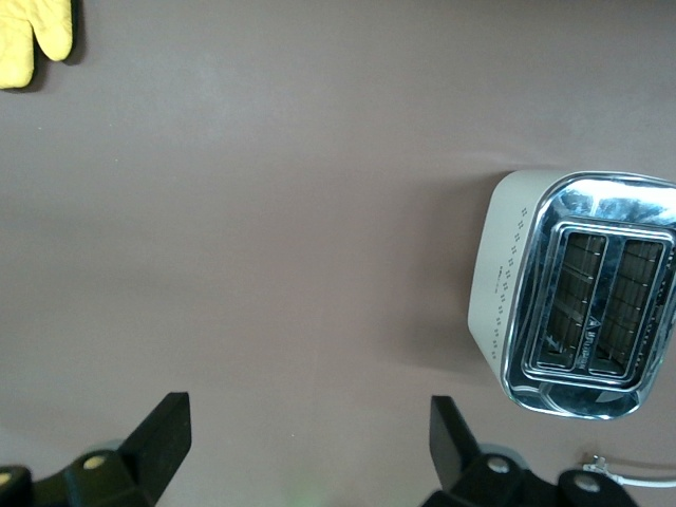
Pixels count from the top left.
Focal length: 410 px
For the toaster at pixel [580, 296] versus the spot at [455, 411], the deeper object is the toaster at pixel [580, 296].
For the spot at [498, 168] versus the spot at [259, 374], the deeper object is the spot at [259, 374].
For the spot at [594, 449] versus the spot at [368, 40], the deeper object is the spot at [594, 449].
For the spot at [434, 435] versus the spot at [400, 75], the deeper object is the spot at [400, 75].
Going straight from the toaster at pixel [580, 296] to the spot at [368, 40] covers 0.393 m.
